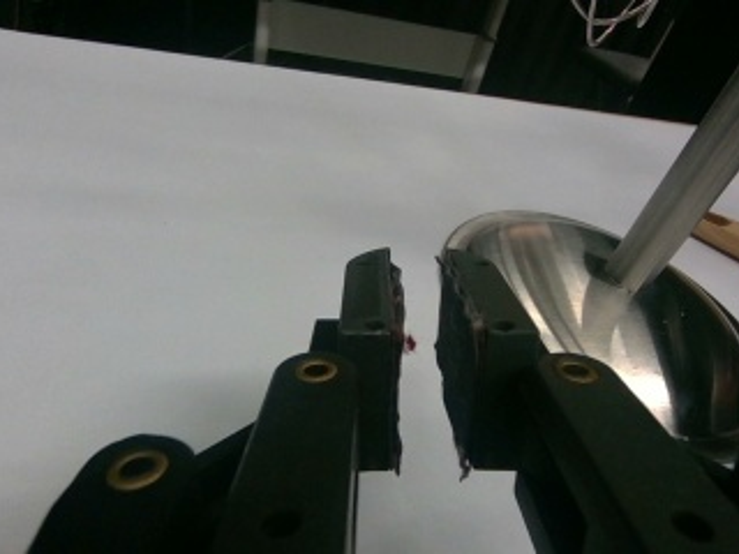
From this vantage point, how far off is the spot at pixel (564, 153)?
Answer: Close to 36.0 centimetres.
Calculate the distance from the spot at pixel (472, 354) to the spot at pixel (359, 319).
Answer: Looks like 1.9 centimetres.
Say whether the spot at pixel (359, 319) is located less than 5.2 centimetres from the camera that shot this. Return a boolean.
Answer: False
